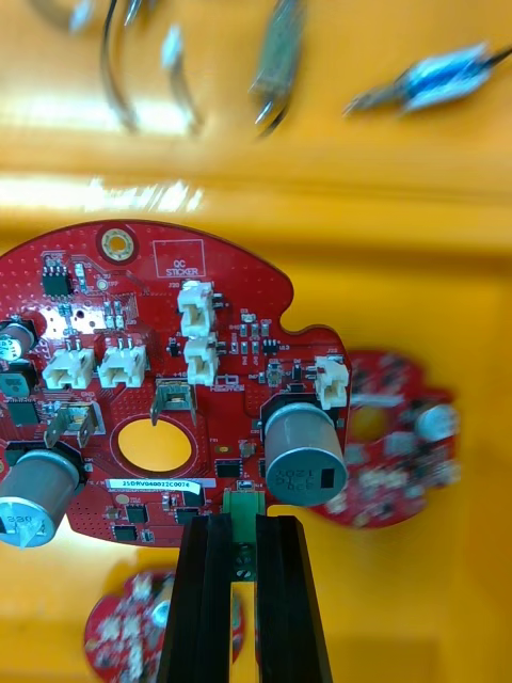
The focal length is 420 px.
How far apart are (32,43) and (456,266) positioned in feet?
0.698

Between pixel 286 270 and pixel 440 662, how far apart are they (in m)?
0.251

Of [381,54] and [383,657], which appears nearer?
[381,54]

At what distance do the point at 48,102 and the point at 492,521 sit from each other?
0.990 feet

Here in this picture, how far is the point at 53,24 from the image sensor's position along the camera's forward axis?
0.176 m

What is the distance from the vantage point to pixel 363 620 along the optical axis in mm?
242

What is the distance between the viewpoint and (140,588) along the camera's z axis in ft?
0.727

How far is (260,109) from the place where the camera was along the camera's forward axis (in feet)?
0.598

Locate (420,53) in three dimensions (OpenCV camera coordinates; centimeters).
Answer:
(7.5, -11.8, 17.6)

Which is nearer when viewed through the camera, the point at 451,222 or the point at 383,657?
the point at 451,222

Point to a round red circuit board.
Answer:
[159, 395]

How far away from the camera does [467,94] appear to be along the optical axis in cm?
17.9

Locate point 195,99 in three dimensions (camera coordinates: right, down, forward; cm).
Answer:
(-2.2, -10.1, 18.2)

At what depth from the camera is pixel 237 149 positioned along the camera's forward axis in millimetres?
186

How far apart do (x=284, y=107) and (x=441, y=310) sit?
119mm

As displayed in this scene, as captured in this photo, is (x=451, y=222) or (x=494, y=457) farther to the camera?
(x=494, y=457)

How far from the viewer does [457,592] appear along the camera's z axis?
0.236 meters

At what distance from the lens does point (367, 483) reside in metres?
0.208
